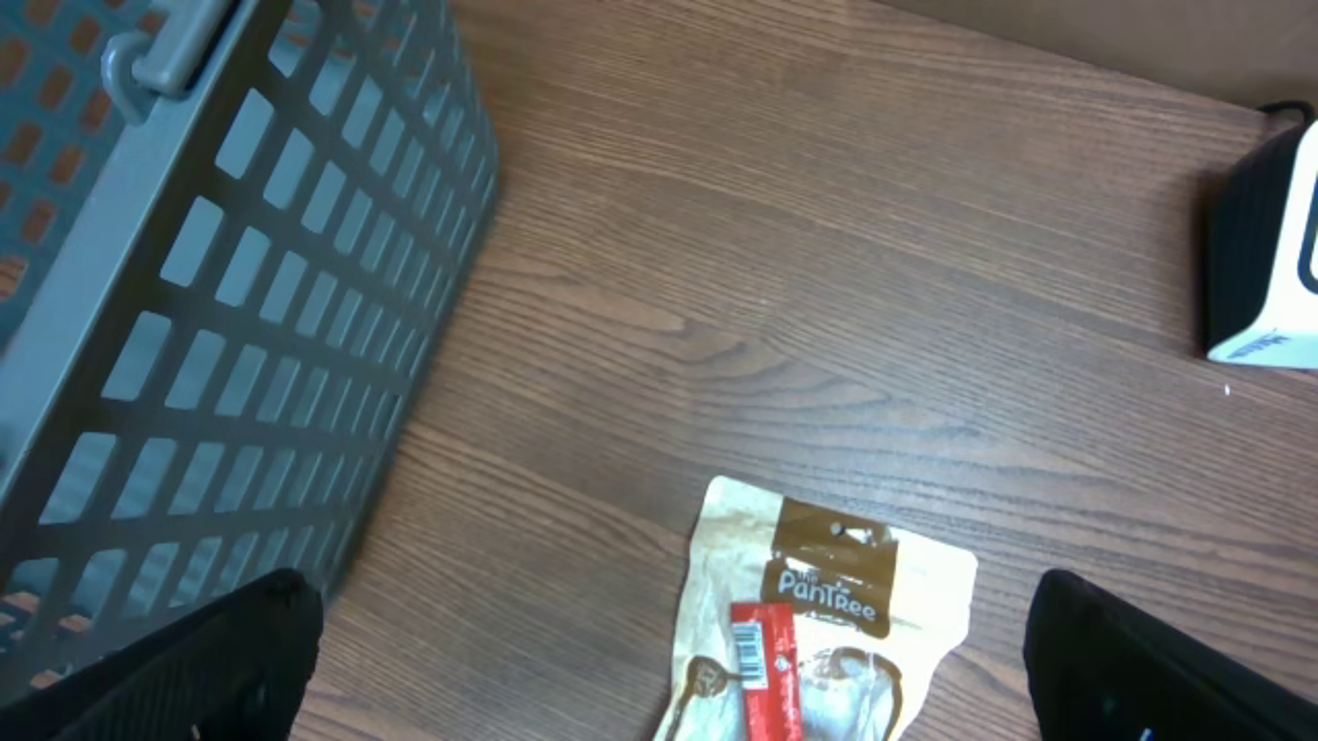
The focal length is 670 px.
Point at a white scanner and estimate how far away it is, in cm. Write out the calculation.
Pixel: (1267, 256)
Endpoints: (1258, 149), (1258, 365)
Span in pixels = 365 − 149 = 216 px
Actual span ≈ 11.8 cm
Depth = focal length × actual span ÷ span in pixels = 670 × 11.8 ÷ 216 = 36.6 cm
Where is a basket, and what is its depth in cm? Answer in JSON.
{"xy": [229, 270], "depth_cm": 21.2}
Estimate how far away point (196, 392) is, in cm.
21.3
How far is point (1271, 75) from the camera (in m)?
0.39
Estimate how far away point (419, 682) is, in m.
0.39
